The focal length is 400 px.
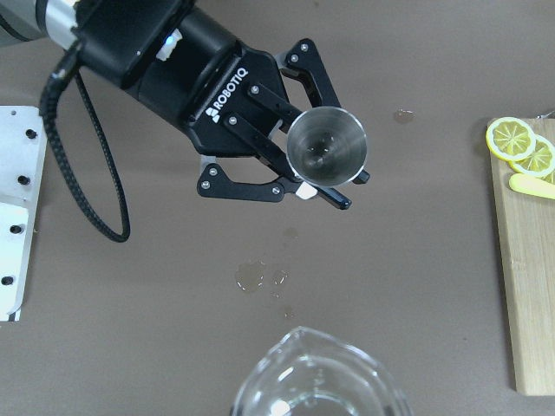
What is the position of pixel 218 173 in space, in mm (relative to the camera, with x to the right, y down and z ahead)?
(-38, -21, 257)

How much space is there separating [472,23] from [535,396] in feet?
1.593

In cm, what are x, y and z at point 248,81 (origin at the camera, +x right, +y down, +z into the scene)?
(-1.9, -7.9, 25.4)

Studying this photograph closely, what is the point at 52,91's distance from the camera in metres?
0.212

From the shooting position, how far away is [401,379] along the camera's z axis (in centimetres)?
45.7

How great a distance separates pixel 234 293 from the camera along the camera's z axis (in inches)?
18.76

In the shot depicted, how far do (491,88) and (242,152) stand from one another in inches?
17.05

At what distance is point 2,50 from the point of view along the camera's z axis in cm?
54.3

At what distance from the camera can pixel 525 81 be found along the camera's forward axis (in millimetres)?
541

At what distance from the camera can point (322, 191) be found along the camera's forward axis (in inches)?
10.93

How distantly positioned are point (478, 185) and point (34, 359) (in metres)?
0.572

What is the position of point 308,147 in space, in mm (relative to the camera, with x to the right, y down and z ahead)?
(19, -38, 258)

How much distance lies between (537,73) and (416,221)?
0.274 m

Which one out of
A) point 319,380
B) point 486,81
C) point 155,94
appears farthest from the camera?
point 486,81

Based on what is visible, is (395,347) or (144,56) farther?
(395,347)

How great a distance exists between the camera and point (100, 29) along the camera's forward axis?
21.3 centimetres

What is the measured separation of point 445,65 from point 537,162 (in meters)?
0.174

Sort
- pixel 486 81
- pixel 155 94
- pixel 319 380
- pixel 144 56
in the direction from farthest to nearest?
1. pixel 486 81
2. pixel 319 380
3. pixel 155 94
4. pixel 144 56

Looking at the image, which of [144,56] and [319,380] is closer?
[144,56]

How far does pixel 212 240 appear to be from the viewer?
49.0cm

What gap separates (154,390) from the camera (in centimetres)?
45.1

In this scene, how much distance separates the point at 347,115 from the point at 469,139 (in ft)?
1.213
